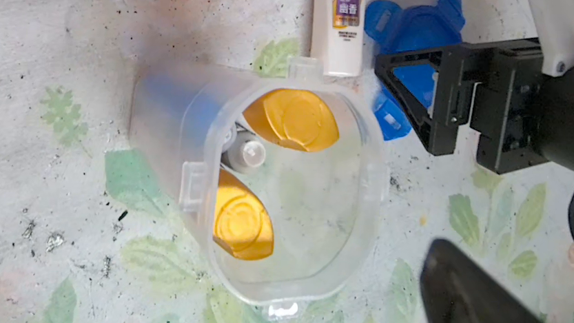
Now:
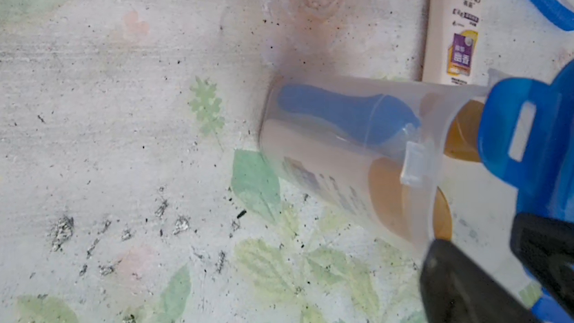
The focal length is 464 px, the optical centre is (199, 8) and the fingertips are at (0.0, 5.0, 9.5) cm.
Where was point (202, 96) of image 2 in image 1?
[56, 107]
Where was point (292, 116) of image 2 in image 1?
[156, 111]
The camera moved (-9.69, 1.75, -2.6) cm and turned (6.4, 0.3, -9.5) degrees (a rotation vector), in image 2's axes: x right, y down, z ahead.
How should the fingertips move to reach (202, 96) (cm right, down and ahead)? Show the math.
In image 1: (56, 107)
Lens distortion: small
With the camera's turn undone = (56, 107) rotated by (-6.4, -0.3, 9.5) degrees = (30, 136)
Shift in x = 30 - 202 = -172 px
Pixels from centre = 30 - 199 = -169 px
Depth = (focal length * move right - pixels from centre * move ahead) / shift = (464 * (-9.69) - (-169) * (-2.6)) / (-172) = (-4496.16 - 439.4) / (-172) = -4935.56 / (-172) = 28.7 cm
Right of the camera ~ 0.2 cm
Down from the camera ~ 5.1 cm
Offset = (right, down, depth) - fingertips = (0.2, 5.1, 28.7) - (0.0, 5.0, 9.5) = (0.2, 0.1, 19.2) cm
Would closing now pinch that exact spot? no
